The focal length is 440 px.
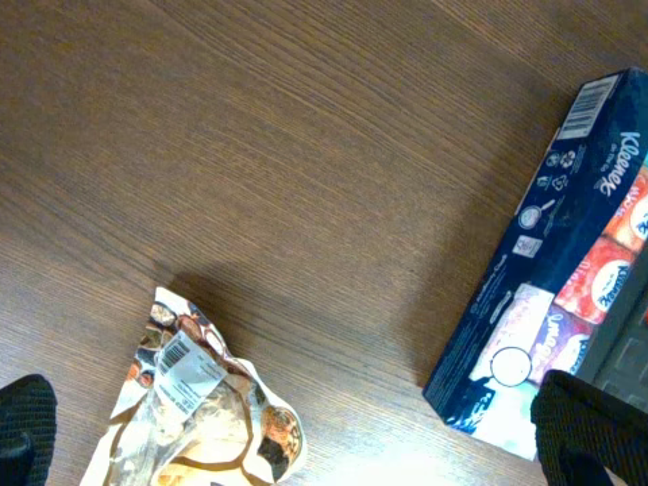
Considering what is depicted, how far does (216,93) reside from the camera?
29.3cm

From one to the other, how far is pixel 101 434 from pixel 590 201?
0.371m

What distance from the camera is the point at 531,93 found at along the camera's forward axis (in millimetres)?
331

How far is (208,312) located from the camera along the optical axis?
1.018 ft

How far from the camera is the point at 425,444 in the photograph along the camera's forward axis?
354 millimetres

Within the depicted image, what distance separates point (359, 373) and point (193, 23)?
0.898 feet

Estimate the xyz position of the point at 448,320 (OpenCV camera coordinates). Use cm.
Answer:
(9.7, 6.1, 34.3)

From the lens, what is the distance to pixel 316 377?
33.1 centimetres

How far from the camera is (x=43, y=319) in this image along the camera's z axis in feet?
0.958

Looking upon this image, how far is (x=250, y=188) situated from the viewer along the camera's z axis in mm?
305

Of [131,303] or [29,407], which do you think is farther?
[131,303]

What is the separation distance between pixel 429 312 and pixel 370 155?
0.420 ft

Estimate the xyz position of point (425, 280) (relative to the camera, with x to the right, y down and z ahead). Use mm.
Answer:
(77, 28, 335)

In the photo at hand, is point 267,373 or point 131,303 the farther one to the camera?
point 267,373

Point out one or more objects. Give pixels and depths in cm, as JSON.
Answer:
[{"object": "crumpled snack wrapper", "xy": [207, 404], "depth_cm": 26.9}, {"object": "long tissue pack", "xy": [571, 231], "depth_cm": 28.8}]

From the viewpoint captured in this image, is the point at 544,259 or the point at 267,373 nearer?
the point at 544,259

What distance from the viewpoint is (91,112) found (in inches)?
11.07

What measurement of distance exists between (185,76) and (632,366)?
0.367m
